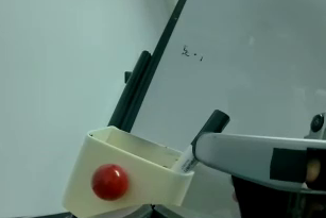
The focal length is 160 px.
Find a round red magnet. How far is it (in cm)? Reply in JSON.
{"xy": [111, 180], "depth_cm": 12.0}
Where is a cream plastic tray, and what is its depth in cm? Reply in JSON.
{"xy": [129, 165], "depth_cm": 14.0}
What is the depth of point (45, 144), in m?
1.182
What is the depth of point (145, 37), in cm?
213.0
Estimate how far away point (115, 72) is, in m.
1.770
